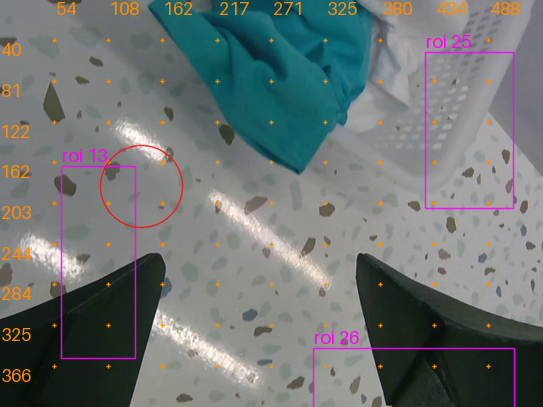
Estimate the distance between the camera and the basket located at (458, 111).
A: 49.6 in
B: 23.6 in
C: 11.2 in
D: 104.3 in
C
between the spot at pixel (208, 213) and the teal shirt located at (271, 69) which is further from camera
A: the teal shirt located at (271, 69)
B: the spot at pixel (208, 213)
B
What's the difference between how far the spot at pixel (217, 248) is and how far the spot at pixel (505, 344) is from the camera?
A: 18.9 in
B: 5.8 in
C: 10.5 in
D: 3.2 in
C
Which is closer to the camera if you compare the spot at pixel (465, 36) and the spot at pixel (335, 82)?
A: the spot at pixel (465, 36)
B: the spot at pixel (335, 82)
B
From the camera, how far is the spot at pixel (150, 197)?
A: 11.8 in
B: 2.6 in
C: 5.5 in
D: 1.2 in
A
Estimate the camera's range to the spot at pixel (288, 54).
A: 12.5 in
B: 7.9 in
B
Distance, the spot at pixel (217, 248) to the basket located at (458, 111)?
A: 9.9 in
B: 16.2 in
A
